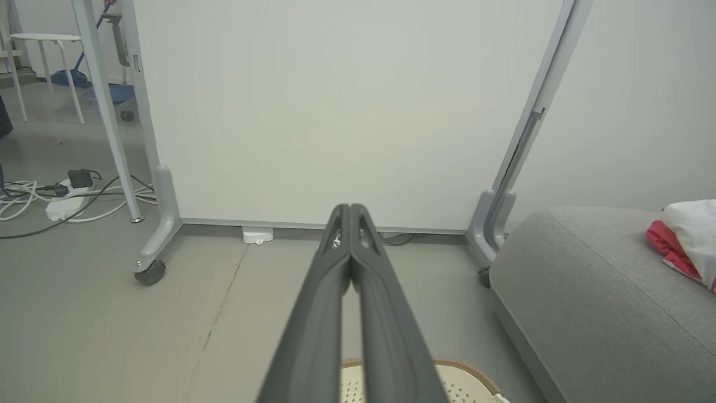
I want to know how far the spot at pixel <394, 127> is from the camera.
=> approx. 28.6 in
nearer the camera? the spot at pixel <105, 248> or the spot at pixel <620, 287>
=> the spot at pixel <620, 287>
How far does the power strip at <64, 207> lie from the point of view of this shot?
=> approx. 32.7 in
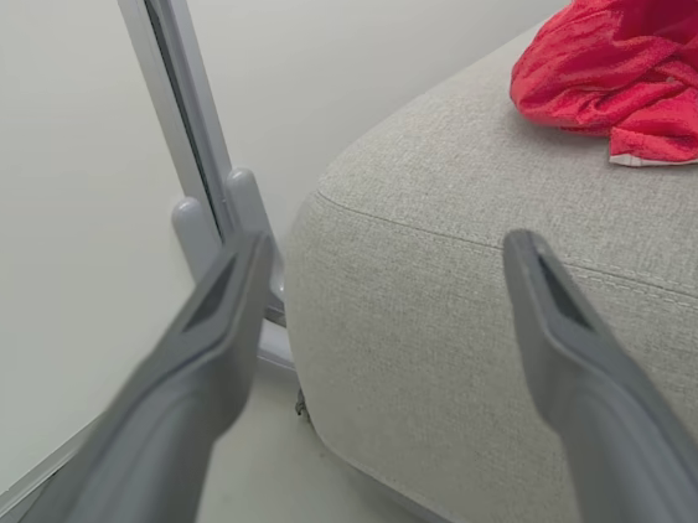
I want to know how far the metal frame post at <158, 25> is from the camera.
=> approx. 23.7 in
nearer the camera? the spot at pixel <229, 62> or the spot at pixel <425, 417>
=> the spot at pixel <425, 417>
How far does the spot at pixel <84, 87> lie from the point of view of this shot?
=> approx. 21.9 in
